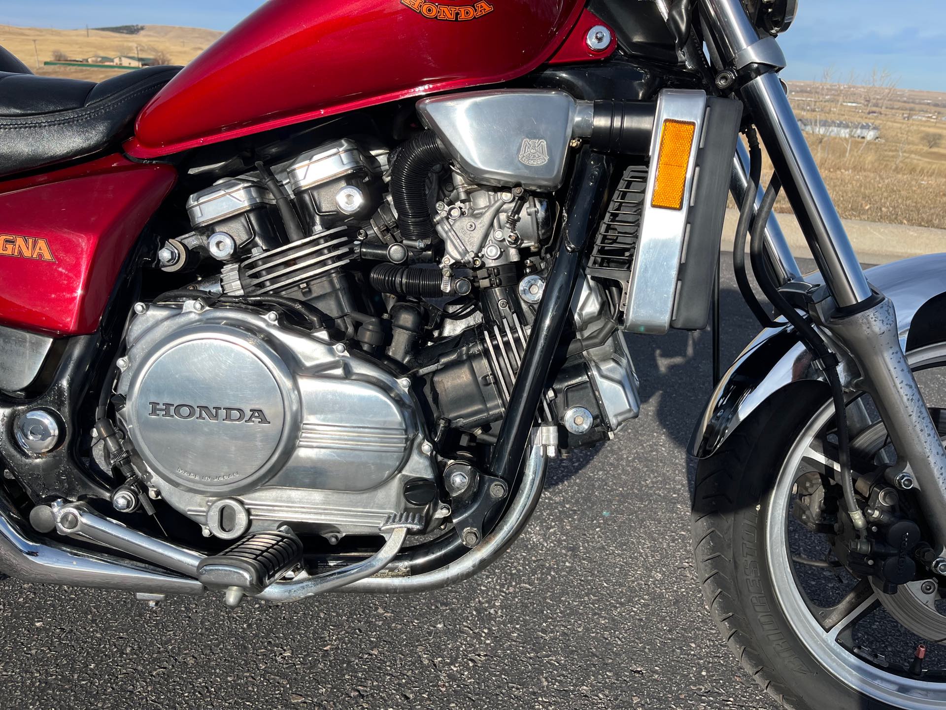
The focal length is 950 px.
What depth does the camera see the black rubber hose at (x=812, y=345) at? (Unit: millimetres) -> Maybe 1069 mm.
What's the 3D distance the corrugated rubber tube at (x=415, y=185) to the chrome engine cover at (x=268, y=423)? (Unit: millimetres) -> The distance is about 323 mm.
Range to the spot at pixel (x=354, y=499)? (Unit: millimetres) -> Looks like 1142 mm.
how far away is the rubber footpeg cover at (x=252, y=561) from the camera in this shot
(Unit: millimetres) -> That's 1093 mm.
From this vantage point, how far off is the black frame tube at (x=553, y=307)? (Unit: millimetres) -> Roughly 1066 mm from the viewpoint.
